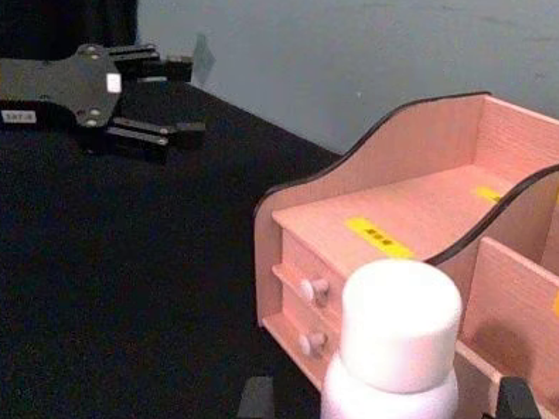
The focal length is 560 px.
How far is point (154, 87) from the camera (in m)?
0.848
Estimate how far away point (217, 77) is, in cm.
81.3
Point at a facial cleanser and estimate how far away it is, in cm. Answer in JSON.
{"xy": [388, 404], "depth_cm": 15.9}
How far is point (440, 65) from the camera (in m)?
0.513
